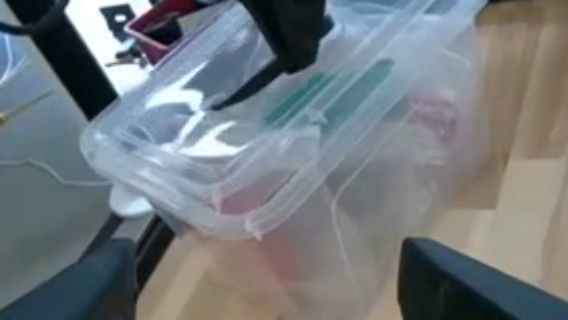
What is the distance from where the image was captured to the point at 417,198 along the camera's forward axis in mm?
492

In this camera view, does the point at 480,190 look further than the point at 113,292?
Yes

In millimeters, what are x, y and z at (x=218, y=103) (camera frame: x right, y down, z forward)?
(-51, -42, 488)

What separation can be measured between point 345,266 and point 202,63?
0.606 ft

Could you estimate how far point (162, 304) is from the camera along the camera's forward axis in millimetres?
548

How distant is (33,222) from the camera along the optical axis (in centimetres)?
231.0

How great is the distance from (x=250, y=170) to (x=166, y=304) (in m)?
0.221

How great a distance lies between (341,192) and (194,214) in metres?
0.095

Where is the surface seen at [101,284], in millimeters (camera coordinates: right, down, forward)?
(-24, 17, 84)

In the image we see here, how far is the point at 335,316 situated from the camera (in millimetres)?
453

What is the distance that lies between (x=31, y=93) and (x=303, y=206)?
10.491 feet

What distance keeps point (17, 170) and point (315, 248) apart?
255.8 centimetres

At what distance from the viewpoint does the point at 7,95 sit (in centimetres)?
337.7

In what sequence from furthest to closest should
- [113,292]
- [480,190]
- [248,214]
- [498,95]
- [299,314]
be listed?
[498,95] → [480,190] → [299,314] → [248,214] → [113,292]

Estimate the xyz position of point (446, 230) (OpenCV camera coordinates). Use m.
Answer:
(0.117, 0.052, 0.497)

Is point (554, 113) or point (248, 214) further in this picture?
point (554, 113)

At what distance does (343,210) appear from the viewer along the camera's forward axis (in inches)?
16.63

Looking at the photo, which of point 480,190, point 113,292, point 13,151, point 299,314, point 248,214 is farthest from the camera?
point 13,151

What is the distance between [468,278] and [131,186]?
35.9cm

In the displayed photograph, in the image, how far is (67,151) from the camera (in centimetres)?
264.0

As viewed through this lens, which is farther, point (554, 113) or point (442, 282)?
point (554, 113)

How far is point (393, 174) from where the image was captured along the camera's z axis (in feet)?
1.507

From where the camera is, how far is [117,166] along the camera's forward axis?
0.440 m
